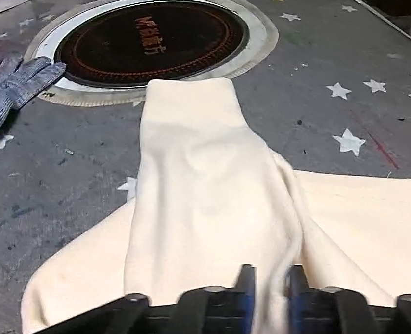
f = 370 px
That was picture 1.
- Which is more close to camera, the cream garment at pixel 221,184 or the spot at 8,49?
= cream garment at pixel 221,184
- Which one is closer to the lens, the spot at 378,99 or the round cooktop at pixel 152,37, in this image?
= spot at 378,99
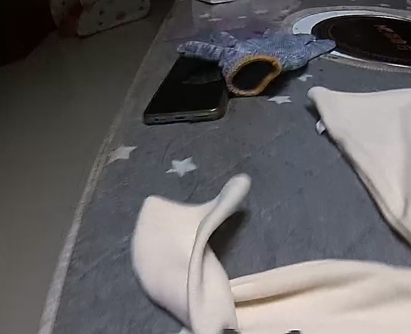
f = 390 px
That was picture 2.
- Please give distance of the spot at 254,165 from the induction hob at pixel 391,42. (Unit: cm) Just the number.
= 35
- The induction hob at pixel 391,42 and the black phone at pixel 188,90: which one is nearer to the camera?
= black phone
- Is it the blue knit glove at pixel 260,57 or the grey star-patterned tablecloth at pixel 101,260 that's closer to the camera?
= grey star-patterned tablecloth
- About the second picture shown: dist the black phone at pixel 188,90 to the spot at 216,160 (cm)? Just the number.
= 12
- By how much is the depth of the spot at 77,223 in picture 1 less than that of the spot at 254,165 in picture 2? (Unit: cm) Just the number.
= 6
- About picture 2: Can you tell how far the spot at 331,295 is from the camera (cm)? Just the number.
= 17
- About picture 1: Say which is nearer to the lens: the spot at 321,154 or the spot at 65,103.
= spot at 321,154
